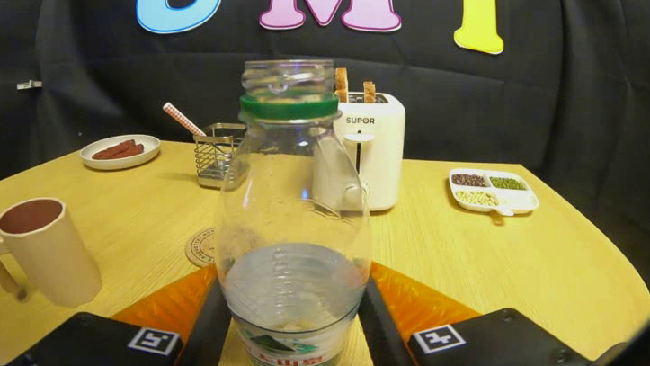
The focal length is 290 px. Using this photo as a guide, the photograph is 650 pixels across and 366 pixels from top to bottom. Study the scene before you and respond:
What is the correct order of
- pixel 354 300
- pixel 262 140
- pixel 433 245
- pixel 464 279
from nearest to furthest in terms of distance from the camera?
pixel 262 140, pixel 354 300, pixel 464 279, pixel 433 245

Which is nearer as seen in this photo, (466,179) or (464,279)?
(464,279)

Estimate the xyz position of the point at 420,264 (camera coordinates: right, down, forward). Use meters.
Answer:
(0.104, 0.104, 0.300)

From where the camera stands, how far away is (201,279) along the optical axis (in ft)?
0.403

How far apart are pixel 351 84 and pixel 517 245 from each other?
523 mm

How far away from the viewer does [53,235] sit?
5.98 inches

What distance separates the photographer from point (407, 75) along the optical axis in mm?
632

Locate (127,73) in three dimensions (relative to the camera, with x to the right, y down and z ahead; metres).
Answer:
(-0.576, -0.352, 0.660)

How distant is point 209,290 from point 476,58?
77.1 centimetres

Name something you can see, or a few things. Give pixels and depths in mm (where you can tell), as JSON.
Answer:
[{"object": "round cork coaster", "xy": [201, 247], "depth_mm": 302}, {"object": "wire holder", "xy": [218, 156]}, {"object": "green cap ring", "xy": [290, 108]}, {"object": "white toaster", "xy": [374, 156], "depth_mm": 360}, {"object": "light wooden table", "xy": [522, 259], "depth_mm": 289}]

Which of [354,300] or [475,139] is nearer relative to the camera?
[354,300]

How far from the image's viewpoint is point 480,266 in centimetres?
28.8

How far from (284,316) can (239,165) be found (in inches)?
2.60

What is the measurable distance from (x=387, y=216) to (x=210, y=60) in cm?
59.3

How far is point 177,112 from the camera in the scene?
1.280ft

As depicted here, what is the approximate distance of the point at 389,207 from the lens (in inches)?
16.14

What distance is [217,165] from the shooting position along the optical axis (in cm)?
45.0

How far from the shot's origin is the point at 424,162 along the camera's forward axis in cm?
61.3
